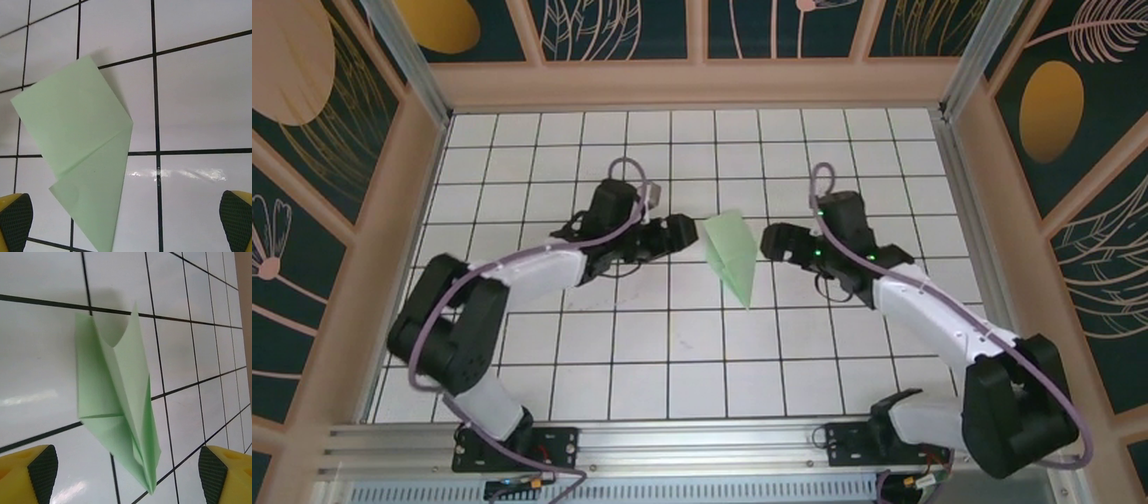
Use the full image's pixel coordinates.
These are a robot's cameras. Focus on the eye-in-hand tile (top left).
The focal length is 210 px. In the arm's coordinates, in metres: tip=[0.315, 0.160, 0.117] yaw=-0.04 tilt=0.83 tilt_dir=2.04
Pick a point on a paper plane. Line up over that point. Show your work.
Paper plane: at (81, 155)
Going straight down, the gripper lands at: (183, 189)
Error right in the image ~ -0.097 m
Error up in the image ~ 0.034 m
Image right, in the arm's axes = (cos(yaw), sin(yaw)) = (cos(-0.04), sin(-0.04)) = (0.999, -0.040)
Image up, in the arm's axes = (-sin(yaw), cos(yaw)) = (0.040, 0.999)
Move = error right * image right + error up * image up = -0.097 * (0.999, -0.040) + 0.034 * (0.040, 0.999) = (-0.096, 0.038) m
Target = tip + move = (0.315, 0.160) + (-0.096, 0.038) = (0.219, 0.198) m
Distance to move = sqrt((-0.096)**2 + 0.038**2) = 0.103 m
Lined up already (within 0.02 m)? 0.103 >= 0.02, so no
